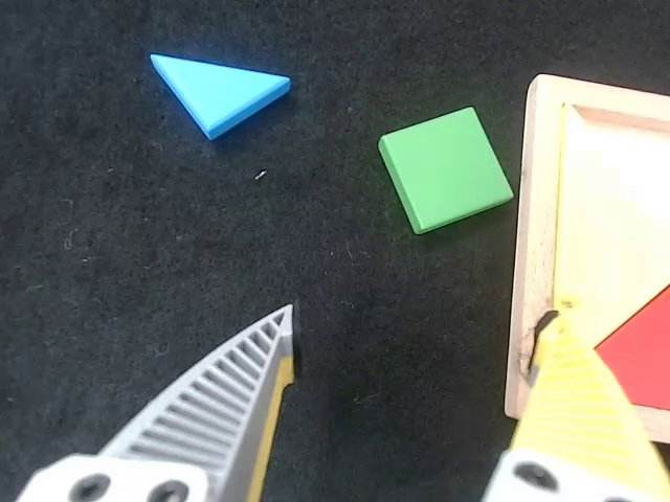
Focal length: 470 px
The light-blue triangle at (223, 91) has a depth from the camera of 15.9 centimetres.
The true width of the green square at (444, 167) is 3.5 centimetres.
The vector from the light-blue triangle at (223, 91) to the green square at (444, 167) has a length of 7.8 centimetres.
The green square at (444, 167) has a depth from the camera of 15.9 centimetres.
